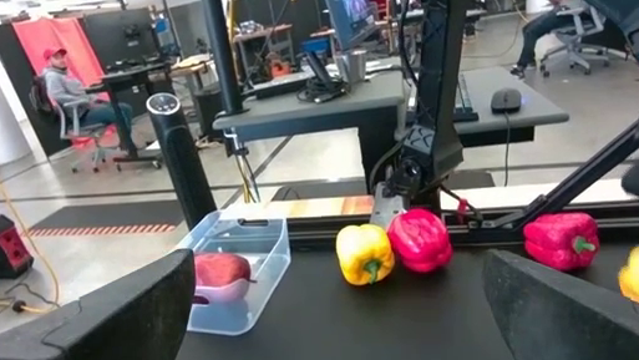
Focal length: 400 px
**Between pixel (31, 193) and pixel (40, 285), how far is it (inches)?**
84.9

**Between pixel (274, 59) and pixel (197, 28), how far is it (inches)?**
42.4

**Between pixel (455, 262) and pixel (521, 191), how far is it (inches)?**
8.6

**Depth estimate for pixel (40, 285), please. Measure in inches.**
91.7

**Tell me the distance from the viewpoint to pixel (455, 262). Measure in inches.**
21.9

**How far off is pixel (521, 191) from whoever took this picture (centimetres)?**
68.4

